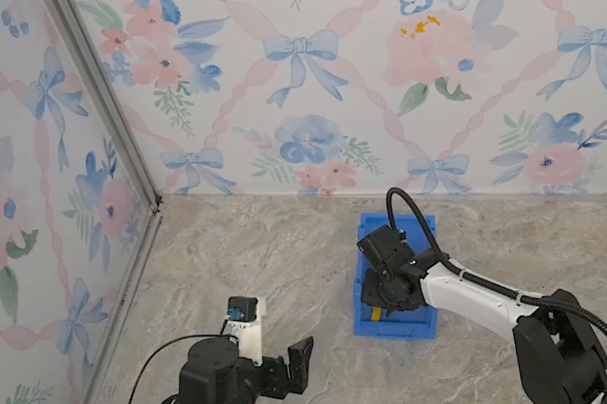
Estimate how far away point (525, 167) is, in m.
1.201
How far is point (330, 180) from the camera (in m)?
1.224
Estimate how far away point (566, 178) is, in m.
1.222
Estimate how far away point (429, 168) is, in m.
1.205
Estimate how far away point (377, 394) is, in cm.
92.3
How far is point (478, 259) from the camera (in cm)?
111.6
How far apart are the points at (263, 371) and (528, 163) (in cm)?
80.6
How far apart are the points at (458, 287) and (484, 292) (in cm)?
4.0
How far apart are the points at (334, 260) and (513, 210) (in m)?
0.441
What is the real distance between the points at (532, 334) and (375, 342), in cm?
44.6
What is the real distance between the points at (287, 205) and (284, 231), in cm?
8.3
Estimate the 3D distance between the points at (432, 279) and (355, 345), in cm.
31.9
